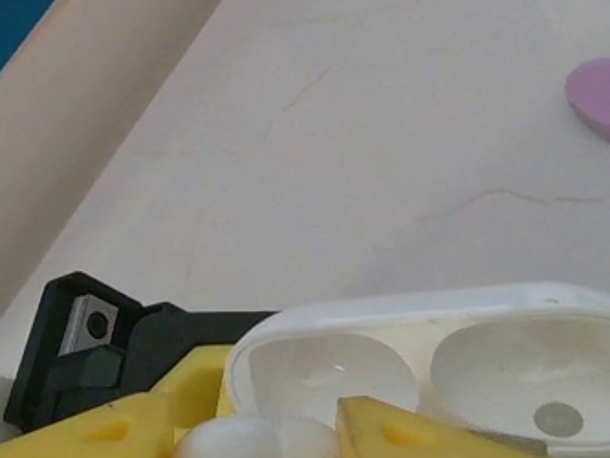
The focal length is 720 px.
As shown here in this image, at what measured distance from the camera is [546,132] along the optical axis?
499mm

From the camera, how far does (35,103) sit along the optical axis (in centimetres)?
72.5

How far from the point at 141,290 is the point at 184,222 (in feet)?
0.23

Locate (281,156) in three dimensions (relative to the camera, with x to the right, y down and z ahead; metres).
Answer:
(-0.021, -0.063, 0.618)

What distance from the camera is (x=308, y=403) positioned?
0.358 feet

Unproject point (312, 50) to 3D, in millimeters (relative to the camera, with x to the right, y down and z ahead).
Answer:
(6, -167, 666)

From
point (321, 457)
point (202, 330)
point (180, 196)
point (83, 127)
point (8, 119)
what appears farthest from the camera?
point (83, 127)

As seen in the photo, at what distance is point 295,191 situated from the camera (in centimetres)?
58.8

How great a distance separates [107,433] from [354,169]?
49.7 centimetres

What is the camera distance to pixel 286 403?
0.356 ft

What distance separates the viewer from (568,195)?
0.47 m

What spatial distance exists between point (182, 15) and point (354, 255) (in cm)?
43.9

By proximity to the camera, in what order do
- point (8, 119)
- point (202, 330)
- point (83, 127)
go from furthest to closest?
point (83, 127) → point (8, 119) → point (202, 330)

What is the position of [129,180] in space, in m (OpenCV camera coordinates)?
(-0.176, -0.049, 0.708)

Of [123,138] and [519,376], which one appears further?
[123,138]

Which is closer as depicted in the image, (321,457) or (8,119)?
(321,457)

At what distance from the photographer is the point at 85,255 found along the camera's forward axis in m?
0.69

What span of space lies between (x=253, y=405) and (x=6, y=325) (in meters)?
0.66

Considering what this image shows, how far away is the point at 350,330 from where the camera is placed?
10.1 centimetres

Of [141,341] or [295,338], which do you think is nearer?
[295,338]

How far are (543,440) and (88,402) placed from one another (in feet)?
0.26

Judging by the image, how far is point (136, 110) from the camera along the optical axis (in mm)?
816

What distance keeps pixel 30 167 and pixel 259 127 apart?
0.27 m
